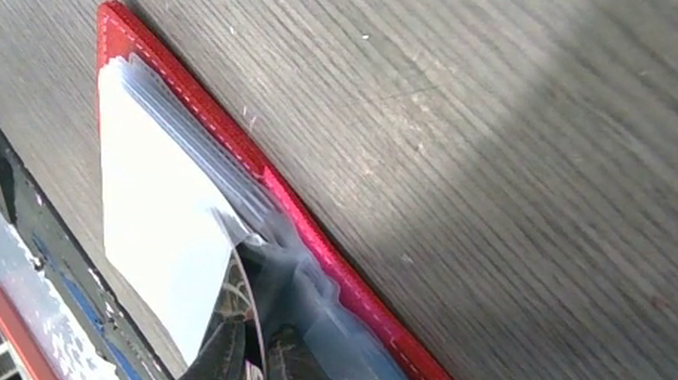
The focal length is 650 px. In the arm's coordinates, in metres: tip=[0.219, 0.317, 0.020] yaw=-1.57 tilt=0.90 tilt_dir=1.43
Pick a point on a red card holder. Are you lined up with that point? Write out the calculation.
Red card holder: pixel (125, 37)
Where the gripper would land, going straight down: (295, 310)
Offset right in the picture ~ -0.056 m
Offset up in the picture ~ 0.050 m
Picture right, in the arm's axes = (cos(yaw), sin(yaw)) = (cos(-1.57), sin(-1.57)) = (0.001, -1.000)
Picture up, in the arm's axes = (-sin(yaw), cos(yaw)) = (1.000, 0.001)
Move = offset right * picture right + offset up * picture up = -0.056 * (0.001, -1.000) + 0.050 * (1.000, 0.001) = (0.050, 0.056) m
Target = tip + move = (0.219, 0.317) + (0.050, 0.056) = (0.269, 0.373) m
Length of the move = sqrt(0.050**2 + 0.056**2) = 0.075 m
Lined up (within 0.02 m)? 0.075 >= 0.02, so no
